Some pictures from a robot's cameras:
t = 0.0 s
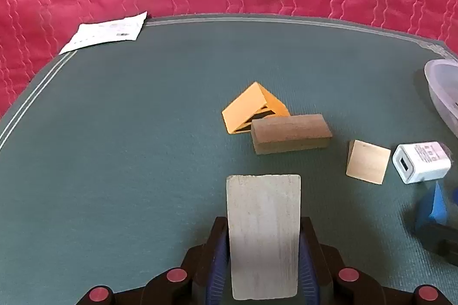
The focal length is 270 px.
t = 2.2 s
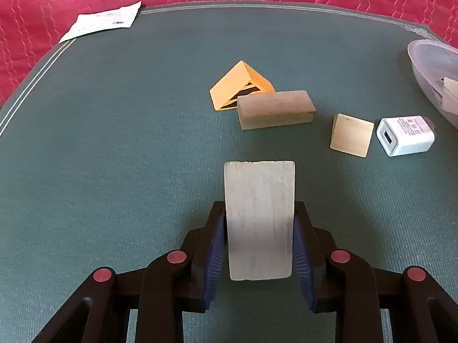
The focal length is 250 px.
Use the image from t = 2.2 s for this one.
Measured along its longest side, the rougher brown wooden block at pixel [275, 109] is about 6.1 centimeters.
